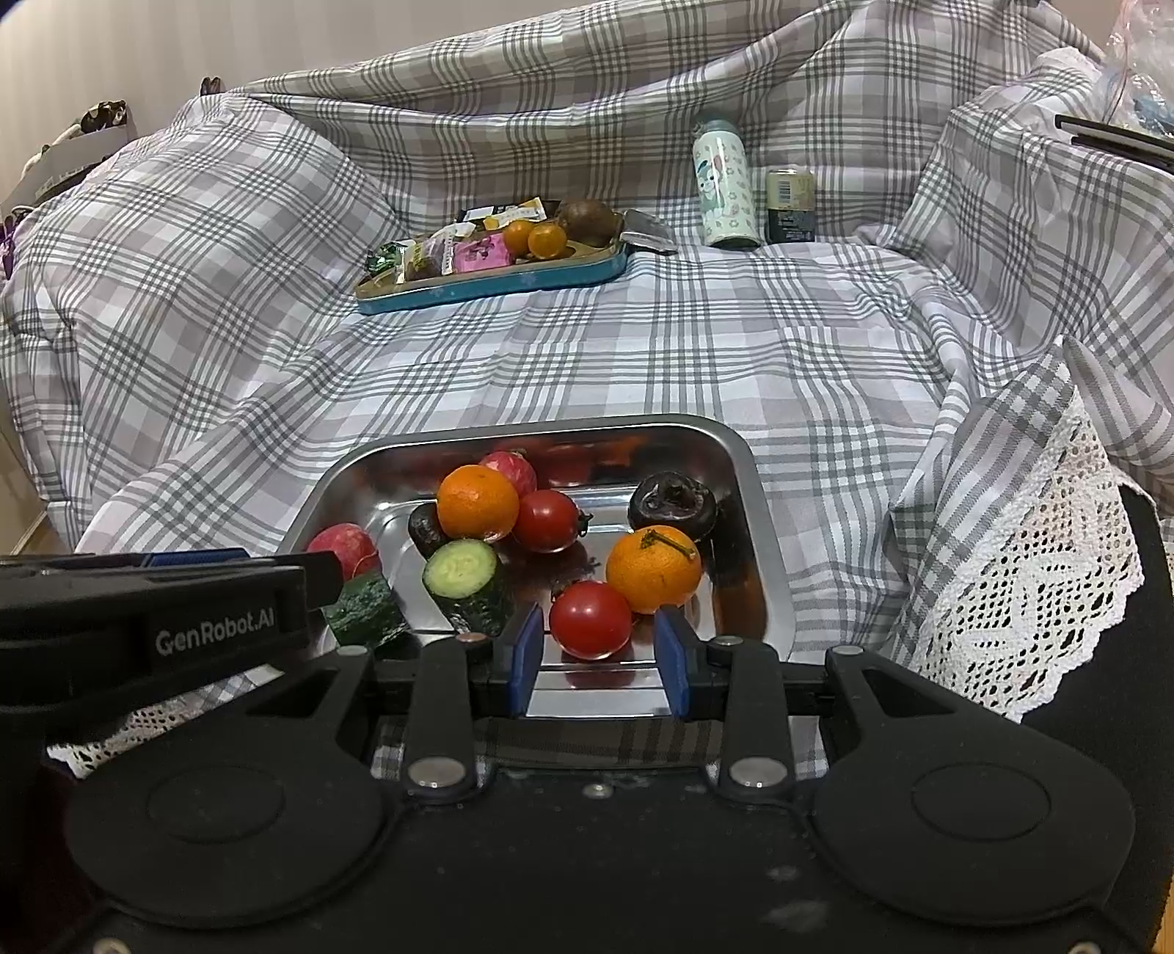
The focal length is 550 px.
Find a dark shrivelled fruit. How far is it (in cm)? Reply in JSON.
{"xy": [673, 505], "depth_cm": 27.0}
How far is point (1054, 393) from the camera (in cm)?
14.9
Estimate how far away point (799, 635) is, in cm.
23.8
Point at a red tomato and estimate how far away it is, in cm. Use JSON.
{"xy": [591, 618], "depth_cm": 22.4}
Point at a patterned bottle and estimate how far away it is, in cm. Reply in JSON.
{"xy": [723, 191], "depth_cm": 54.3}
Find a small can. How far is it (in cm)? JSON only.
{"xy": [791, 204], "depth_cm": 53.7}
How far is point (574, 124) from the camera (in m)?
0.558
